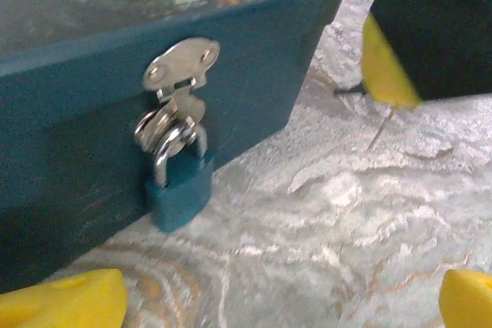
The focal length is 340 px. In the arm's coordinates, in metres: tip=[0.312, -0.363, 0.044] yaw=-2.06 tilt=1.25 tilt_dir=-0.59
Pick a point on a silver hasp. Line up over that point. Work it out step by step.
Silver hasp: pixel (179, 63)
Going straight down, the gripper lands at: (259, 322)
Error right in the image ≈ -0.038 m
Error up in the image ≈ 0.033 m
Image right, in the arm's axes = (cos(yaw), sin(yaw)) = (cos(-2.06), sin(-2.06)) = (-0.470, -0.883)
Image up, in the arm's axes = (-sin(yaw), cos(yaw)) = (0.883, -0.470)
Move = error right × image right + error up × image up = -0.038 × (-0.470, -0.883) + 0.033 × (0.883, -0.470) = (0.047, 0.018) m
Target = tip + move = (0.312, -0.363) + (0.047, 0.018) = (0.359, -0.345) m
Length of the move = √(0.047² + 0.018²) = 0.050 m
Lined up before the move (within 0.02 m)? 0.050 ≥ 0.02, so no
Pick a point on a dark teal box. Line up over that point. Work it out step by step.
Dark teal box: pixel (74, 117)
Going straight down, the gripper lands at: (259, 322)
Error right in the image ≈ -0.055 m
Error up in the image ≈ 0.015 m
Image right, in the arm's axes = (cos(yaw), sin(yaw)) = (cos(-2.06), sin(-2.06)) = (-0.470, -0.883)
Image up, in the arm's axes = (-sin(yaw), cos(yaw)) = (0.883, -0.470)
Move = error right × image right + error up × image up = -0.055 × (-0.470, -0.883) + 0.015 × (0.883, -0.470) = (0.039, 0.042) m
Target = tip + move = (0.312, -0.363) + (0.039, 0.042) = (0.351, -0.321) m
Length of the move = √(0.039² + 0.042²) = 0.057 m
Lined up before the move (within 0.02 m)? 0.057 ≥ 0.02, so no
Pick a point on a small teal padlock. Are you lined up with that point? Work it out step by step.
Small teal padlock: pixel (179, 193)
Going straight down, the gripper lands at: (259, 322)
Error right in the image ≈ -0.034 m
Error up in the image ≈ 0.028 m
Image right, in the arm's axes = (cos(yaw), sin(yaw)) = (cos(-2.06), sin(-2.06)) = (-0.470, -0.883)
Image up, in the arm's axes = (-sin(yaw), cos(yaw)) = (0.883, -0.470)
Move = error right × image right + error up × image up = -0.034 × (-0.470, -0.883) + 0.028 × (0.883, -0.470) = (0.041, 0.017) m
Target = tip + move = (0.312, -0.363) + (0.041, 0.017) = (0.353, -0.346) m
Length of the move = √(0.041² + 0.017²) = 0.044 m
Lined up (within 0.02 m)? 0.044 ≥ 0.02, so no
